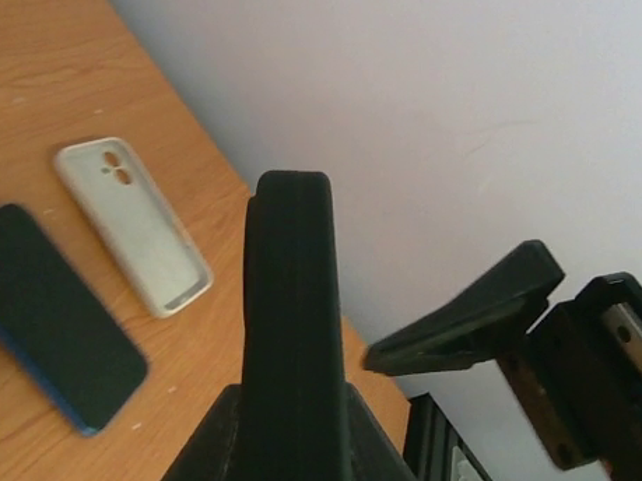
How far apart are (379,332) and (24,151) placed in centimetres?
46.7

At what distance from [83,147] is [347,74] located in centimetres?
29.1

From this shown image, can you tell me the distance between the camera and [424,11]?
541 millimetres

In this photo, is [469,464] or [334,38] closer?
[334,38]

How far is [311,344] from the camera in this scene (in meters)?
0.074

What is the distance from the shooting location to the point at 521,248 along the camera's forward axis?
0.216 m

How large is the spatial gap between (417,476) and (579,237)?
1.005 ft

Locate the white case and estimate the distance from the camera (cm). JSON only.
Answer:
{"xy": [133, 225], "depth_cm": 42.8}

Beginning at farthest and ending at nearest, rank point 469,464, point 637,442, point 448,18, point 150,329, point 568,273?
point 469,464 → point 568,273 → point 448,18 → point 150,329 → point 637,442

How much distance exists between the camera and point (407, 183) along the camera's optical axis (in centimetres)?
61.6

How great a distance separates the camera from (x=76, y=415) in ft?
1.025

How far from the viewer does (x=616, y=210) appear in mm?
575

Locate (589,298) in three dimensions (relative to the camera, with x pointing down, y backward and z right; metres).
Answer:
(0.022, -0.221, 0.104)

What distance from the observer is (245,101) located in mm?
621

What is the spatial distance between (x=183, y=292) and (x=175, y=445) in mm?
120

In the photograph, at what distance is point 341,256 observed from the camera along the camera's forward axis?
2.197 ft

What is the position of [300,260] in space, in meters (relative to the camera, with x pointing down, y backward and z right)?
(0.003, -0.083, -0.003)

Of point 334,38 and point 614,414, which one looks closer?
point 614,414
